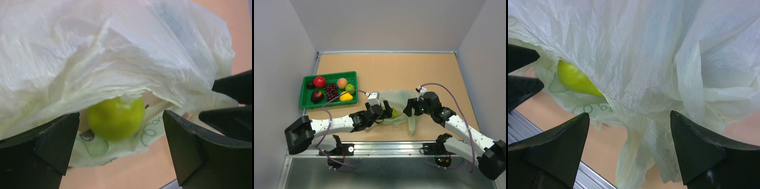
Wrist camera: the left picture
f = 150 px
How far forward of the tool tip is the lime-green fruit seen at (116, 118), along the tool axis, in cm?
1
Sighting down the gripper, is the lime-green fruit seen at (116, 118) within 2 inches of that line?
Yes.
